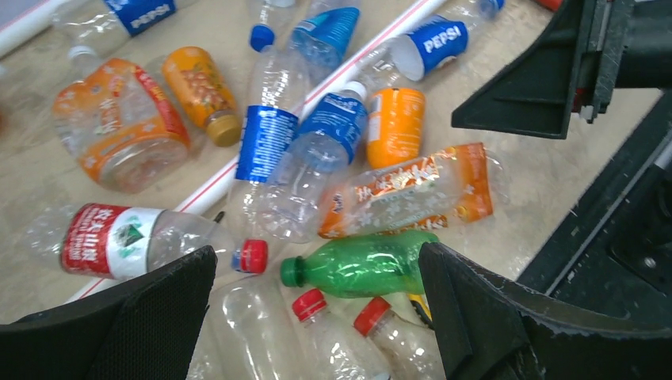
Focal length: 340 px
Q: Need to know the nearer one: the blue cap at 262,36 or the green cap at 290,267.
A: The green cap
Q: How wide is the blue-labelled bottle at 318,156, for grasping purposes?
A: 6.1 centimeters
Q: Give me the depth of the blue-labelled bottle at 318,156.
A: 34.8 centimeters
